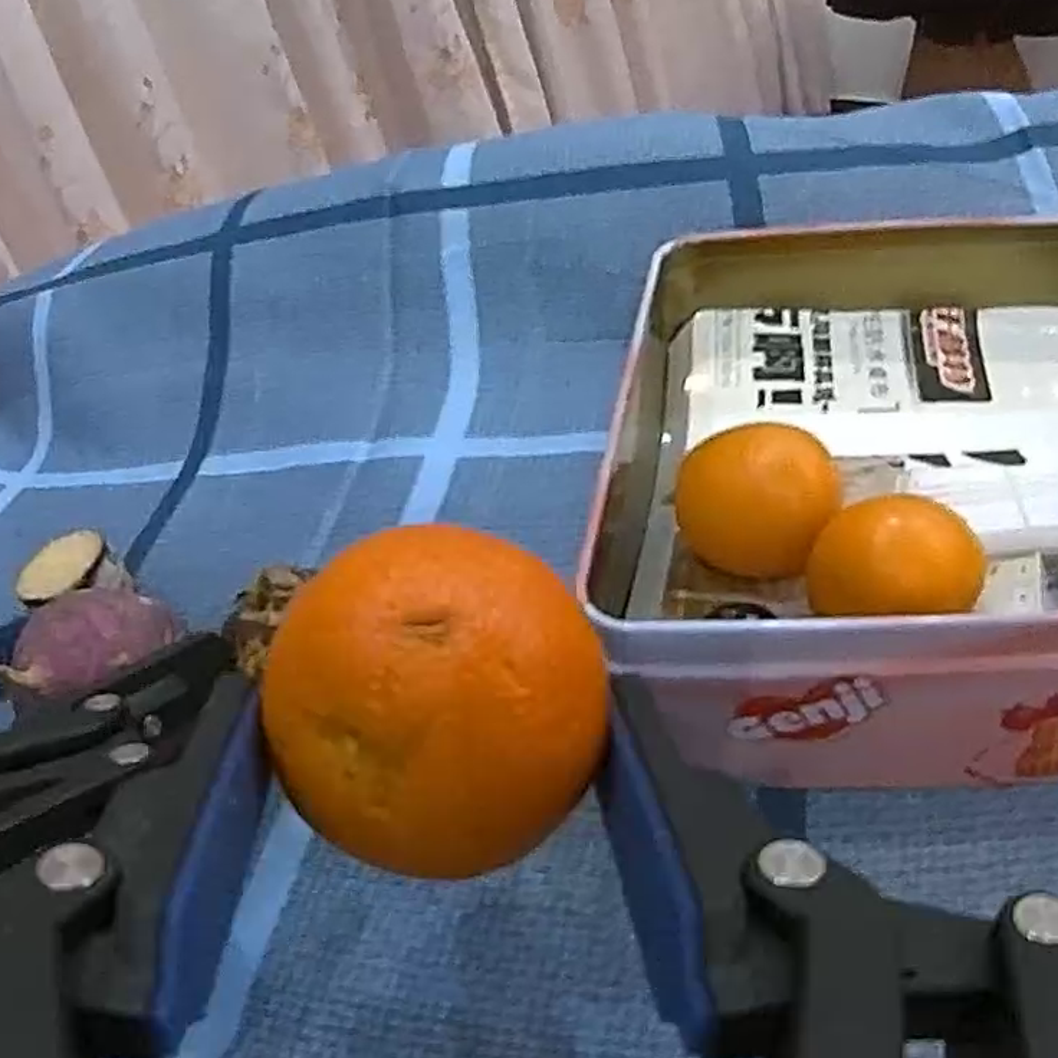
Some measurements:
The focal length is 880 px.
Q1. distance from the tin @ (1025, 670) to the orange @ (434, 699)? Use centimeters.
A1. approximately 10.3cm

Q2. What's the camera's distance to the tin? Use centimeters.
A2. approximately 12.0cm

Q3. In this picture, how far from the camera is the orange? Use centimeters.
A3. approximately 9.6cm

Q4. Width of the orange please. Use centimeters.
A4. approximately 4.4cm

